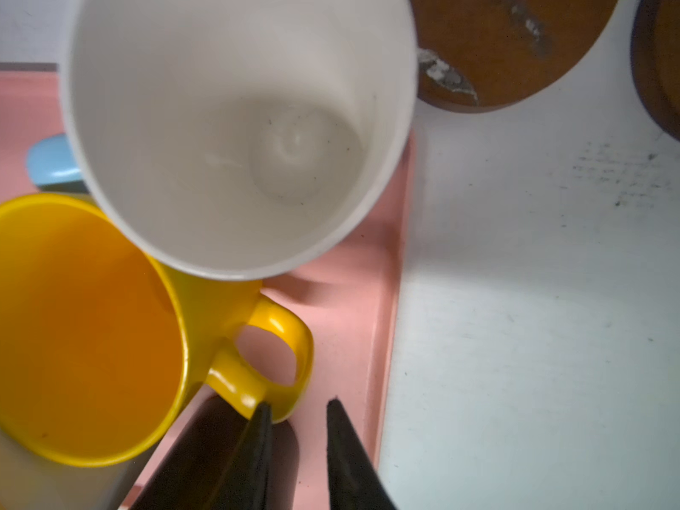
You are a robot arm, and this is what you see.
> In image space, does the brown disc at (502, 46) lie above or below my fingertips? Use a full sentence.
The brown disc at (502, 46) appears above the fingertips in the photo.
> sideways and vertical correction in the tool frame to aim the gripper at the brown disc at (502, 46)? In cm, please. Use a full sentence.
To line the gripper up with the brown disc at (502, 46) in its own frame, it should move 9.8 cm right and 10.9 cm up.
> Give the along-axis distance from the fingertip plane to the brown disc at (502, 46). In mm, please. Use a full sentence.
Only counting the approach direction, the brown disc at (502, 46) is forward of the fingertip plane by 103 mm.
